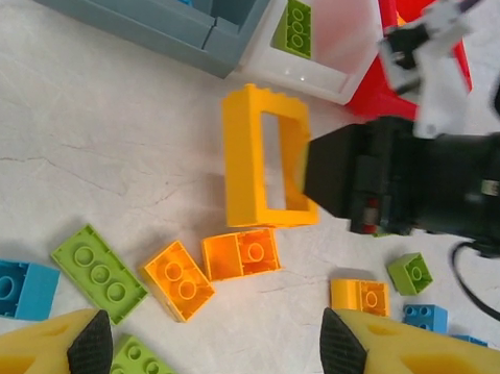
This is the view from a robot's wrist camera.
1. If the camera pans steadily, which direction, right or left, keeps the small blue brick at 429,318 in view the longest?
Right
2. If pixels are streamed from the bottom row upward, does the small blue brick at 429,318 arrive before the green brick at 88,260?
Yes
